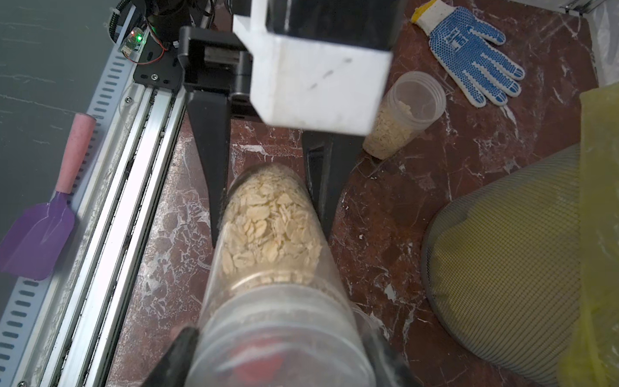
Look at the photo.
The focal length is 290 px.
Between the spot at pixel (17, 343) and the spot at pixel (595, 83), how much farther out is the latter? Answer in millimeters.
268 mm
